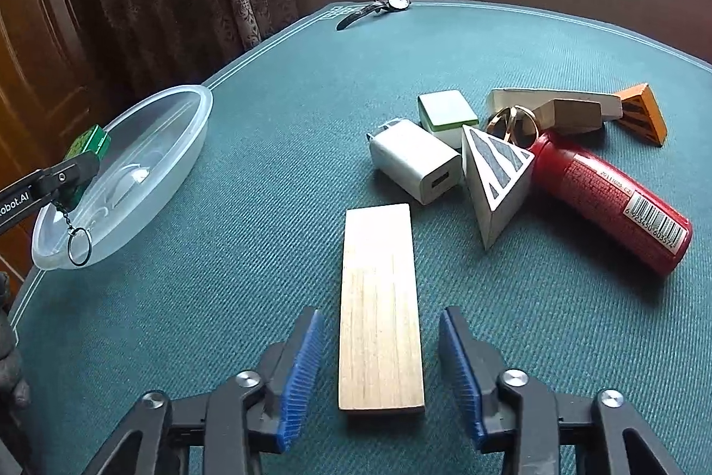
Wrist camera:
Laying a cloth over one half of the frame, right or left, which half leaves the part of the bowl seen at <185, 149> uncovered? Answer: right
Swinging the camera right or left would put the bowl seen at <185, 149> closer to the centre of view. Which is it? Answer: left
